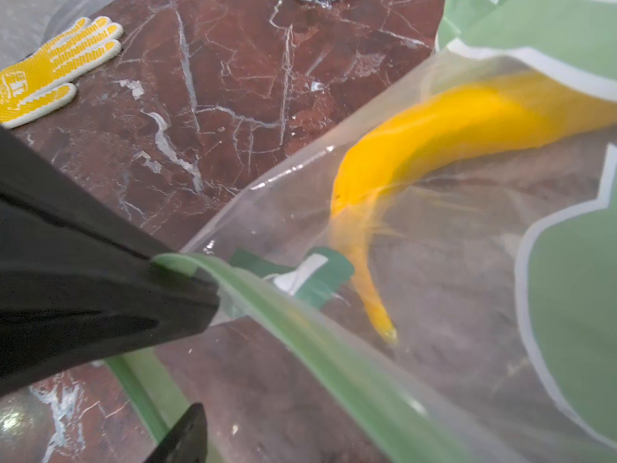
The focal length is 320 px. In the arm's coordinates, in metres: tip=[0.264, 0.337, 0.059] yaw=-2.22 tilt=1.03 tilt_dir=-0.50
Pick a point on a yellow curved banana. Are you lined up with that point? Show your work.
Yellow curved banana: pixel (511, 112)
Spot straight below the gripper: (329, 426)
Error right in the image ≈ 0.090 m
Error up in the image ≈ 0.108 m
Image right, in the arm's axes = (cos(yaw), sin(yaw)) = (cos(-2.22), sin(-2.22)) = (-0.605, -0.797)
Image up, in the arm's axes = (-sin(yaw), cos(yaw)) = (0.797, -0.605)
Move = error right × image right + error up × image up = 0.090 × (-0.605, -0.797) + 0.108 × (0.797, -0.605) = (0.032, -0.137) m
Target = tip + move = (0.264, 0.337) + (0.032, -0.137) = (0.296, 0.200) m
Length of the move = √(0.032² + (-0.137)²) = 0.141 m
Lined up (within 0.02 m)? 0.141 ≥ 0.02, so no
